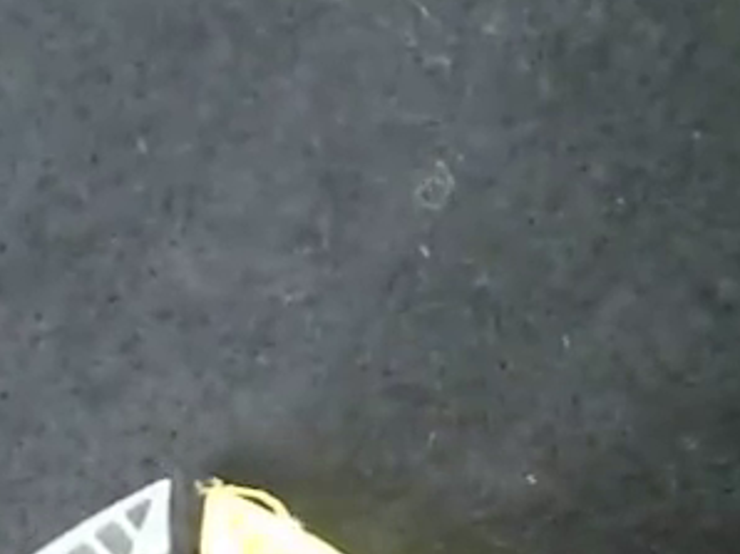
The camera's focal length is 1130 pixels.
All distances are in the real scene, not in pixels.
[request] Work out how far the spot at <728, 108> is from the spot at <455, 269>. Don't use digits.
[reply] four centimetres
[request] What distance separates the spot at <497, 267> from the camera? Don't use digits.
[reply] thirteen centimetres
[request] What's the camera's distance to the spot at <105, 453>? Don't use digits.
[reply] thirteen centimetres
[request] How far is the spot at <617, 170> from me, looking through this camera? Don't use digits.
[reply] thirteen centimetres
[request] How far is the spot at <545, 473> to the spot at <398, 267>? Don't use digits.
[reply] three centimetres
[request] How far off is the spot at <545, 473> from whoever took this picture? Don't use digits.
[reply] thirteen centimetres
